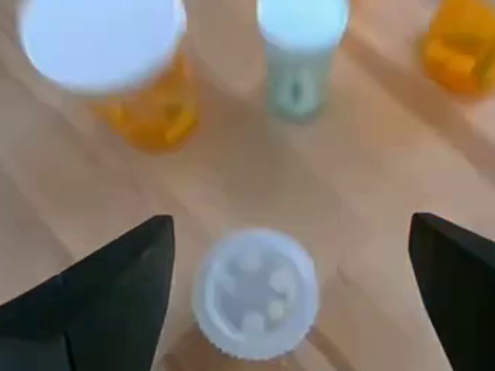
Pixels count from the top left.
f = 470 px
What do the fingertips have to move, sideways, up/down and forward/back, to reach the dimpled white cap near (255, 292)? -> 0.4 in to the left, 0.5 in down, 0.3 in back
